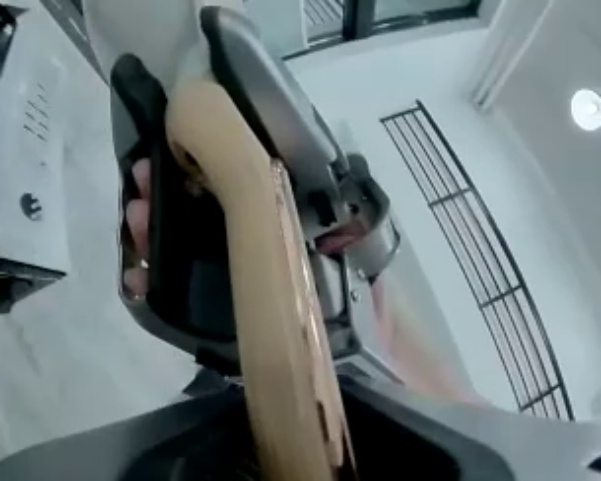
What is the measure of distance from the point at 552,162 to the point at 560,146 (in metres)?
0.297

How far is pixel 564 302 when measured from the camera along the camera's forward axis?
3330 millimetres

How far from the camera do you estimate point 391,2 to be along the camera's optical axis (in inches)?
112.67

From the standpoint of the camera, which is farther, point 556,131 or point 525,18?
point 556,131

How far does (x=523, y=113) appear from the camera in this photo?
3.629 meters

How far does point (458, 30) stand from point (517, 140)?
1.998 metres

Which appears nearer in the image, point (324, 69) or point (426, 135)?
point (324, 69)

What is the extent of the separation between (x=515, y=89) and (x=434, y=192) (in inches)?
82.69

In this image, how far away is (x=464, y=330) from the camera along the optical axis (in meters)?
3.271

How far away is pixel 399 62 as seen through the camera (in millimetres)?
3353

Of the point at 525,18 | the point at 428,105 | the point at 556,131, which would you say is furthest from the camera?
the point at 428,105

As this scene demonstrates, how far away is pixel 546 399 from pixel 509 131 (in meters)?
4.031

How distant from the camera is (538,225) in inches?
143.55

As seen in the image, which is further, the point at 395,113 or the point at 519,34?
the point at 395,113

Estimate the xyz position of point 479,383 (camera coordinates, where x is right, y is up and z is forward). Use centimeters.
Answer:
(217.4, -174.4, 308.5)

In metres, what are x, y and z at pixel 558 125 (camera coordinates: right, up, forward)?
(3.517, 1.582, 3.140)

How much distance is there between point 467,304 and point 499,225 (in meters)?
1.255

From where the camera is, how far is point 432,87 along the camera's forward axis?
3.995m

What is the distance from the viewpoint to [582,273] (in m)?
3.420

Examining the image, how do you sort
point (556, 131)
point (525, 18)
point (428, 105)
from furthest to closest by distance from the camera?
point (428, 105) > point (556, 131) > point (525, 18)

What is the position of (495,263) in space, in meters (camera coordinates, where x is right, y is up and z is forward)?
(2.584, -0.302, 3.517)

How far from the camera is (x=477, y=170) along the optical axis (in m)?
3.911

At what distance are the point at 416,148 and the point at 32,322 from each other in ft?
14.569
